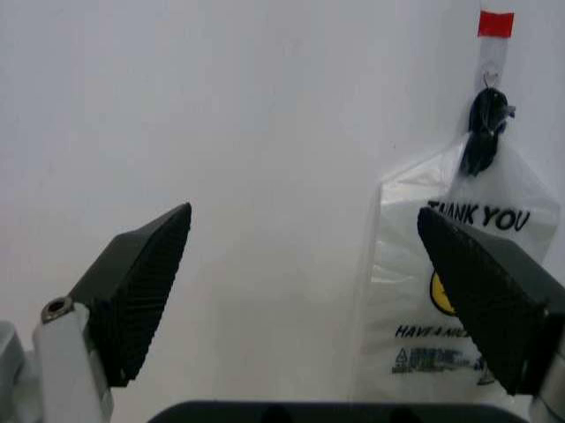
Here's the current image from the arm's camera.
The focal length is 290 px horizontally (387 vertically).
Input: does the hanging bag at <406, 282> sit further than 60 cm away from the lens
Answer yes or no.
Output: No
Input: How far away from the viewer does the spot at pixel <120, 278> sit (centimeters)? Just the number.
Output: 8.1
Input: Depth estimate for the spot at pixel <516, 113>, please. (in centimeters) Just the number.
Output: 42.4
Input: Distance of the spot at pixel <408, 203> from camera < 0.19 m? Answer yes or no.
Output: No
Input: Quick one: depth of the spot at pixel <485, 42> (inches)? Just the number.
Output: 15.8
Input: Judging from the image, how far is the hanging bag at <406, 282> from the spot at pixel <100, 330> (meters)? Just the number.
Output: 0.427
